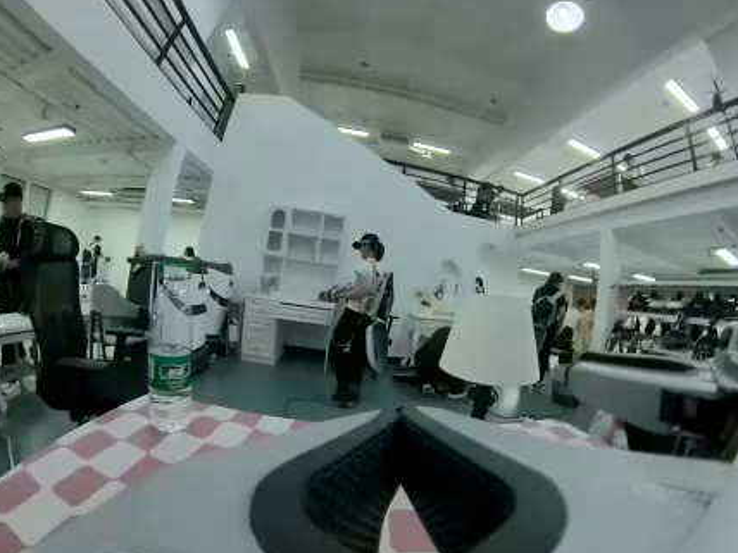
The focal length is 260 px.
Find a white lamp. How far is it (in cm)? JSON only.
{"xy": [494, 347], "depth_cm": 46.5}
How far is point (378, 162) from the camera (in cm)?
348.3
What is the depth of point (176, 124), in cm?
206.9
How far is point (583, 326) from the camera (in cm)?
316.9
